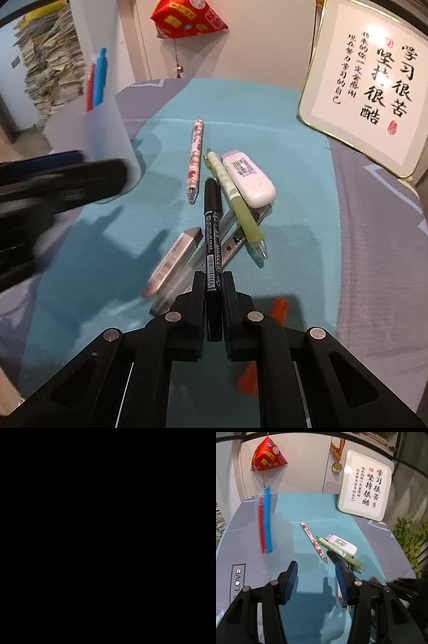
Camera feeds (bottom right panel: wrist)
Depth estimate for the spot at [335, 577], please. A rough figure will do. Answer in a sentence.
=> The spot at [335, 577] sits about 7 inches away.
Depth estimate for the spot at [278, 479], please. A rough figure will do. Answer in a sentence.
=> The spot at [278, 479] sits about 19 inches away.
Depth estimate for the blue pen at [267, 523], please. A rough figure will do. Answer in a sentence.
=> The blue pen at [267, 523] sits about 5 inches away.
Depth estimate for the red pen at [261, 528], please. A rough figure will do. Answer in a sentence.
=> The red pen at [261, 528] sits about 5 inches away.
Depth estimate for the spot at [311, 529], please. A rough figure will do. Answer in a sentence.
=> The spot at [311, 529] sits about 10 inches away.
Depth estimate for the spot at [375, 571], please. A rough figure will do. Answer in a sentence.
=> The spot at [375, 571] sits about 8 inches away.
